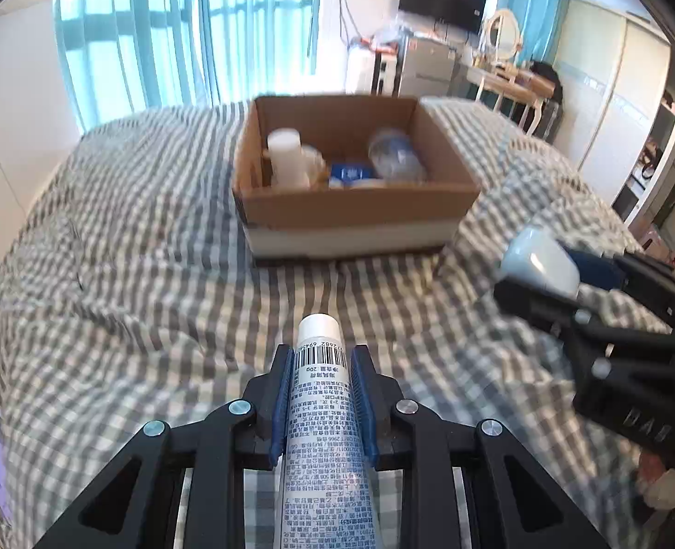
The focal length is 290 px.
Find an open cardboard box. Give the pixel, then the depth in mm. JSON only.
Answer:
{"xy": [355, 205], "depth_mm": 228}

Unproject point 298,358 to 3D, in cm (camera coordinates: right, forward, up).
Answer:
(-1.5, 11.0, -3.3)

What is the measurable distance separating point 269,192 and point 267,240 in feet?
0.192

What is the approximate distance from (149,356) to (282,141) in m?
0.229

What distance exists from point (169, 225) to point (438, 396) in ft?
1.073

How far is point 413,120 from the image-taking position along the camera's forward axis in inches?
13.48

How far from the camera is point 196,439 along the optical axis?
0.066m

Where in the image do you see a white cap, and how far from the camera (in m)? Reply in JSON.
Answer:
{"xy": [320, 327], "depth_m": 0.121}

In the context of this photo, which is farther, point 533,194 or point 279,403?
point 533,194

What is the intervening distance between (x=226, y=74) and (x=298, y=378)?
8.167 ft

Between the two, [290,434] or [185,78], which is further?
[185,78]

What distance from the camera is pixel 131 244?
10.63 inches

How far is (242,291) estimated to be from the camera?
0.829 feet

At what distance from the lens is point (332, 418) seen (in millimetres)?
84

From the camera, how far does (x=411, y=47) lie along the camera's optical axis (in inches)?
56.03

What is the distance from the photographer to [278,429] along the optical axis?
0.074 metres

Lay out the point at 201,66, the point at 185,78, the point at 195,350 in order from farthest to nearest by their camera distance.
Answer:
the point at 201,66
the point at 185,78
the point at 195,350

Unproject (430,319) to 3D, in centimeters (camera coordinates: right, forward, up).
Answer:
(8.9, 26.1, -4.2)

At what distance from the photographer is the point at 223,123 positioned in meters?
0.446
